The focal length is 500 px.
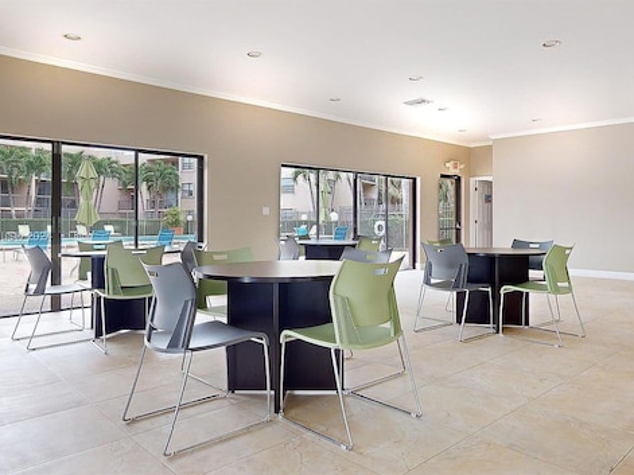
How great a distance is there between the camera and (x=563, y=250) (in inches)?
190

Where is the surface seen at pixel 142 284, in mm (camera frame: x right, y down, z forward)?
(-1609, 433, 4594)

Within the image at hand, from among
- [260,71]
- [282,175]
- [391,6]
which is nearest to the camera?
[391,6]

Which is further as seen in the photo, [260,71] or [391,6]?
[260,71]

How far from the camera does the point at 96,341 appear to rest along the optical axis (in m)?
4.73

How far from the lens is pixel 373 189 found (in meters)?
10.3

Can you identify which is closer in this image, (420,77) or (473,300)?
(473,300)

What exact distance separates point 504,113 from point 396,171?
7.73 ft

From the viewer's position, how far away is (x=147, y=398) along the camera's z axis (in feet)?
10.4

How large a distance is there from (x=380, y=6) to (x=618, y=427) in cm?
375

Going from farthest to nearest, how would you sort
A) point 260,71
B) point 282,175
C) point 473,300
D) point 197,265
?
point 282,175
point 260,71
point 473,300
point 197,265

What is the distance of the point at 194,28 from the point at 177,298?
350 centimetres

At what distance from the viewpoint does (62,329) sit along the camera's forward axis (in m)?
5.25

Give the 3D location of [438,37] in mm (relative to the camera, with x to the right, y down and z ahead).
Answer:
(1271, -2107, 5289)

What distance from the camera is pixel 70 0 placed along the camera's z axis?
440 centimetres

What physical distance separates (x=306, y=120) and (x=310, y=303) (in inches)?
240

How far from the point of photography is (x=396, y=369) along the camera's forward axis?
3.78m

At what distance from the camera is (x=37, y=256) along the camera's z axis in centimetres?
464

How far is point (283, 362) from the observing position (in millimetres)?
3086

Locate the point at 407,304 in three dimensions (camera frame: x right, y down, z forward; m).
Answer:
(1.19, 0.89, 6.65)

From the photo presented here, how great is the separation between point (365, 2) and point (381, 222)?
21.3 feet

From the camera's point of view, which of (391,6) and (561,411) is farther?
(391,6)

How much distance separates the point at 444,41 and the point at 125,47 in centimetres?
352
